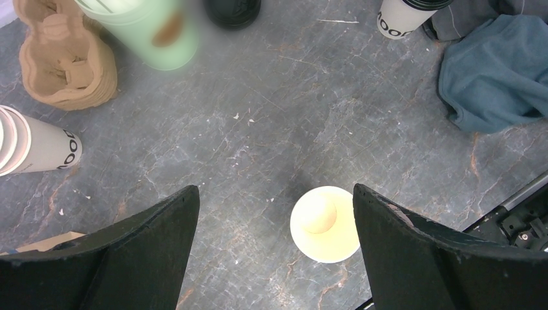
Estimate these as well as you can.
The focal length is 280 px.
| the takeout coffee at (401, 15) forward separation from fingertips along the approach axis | 0.315 metres |
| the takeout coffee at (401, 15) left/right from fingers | 0.177 metres to the right |
